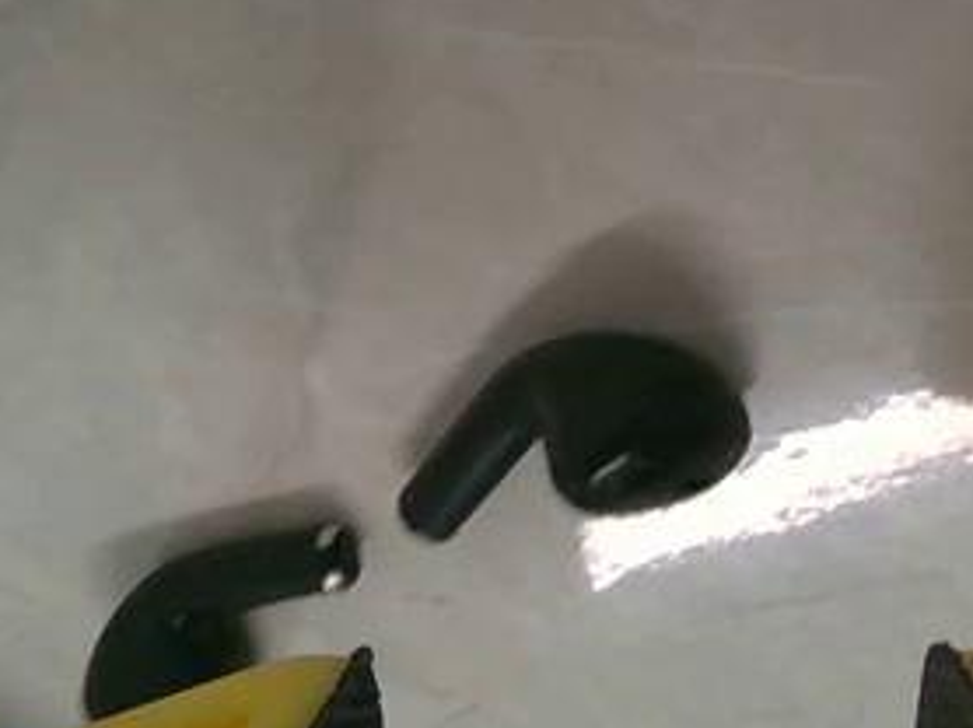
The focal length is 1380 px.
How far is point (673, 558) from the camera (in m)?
0.120
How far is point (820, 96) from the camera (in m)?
0.098
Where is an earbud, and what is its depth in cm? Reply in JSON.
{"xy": [635, 418], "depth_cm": 10.5}
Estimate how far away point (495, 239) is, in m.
0.109
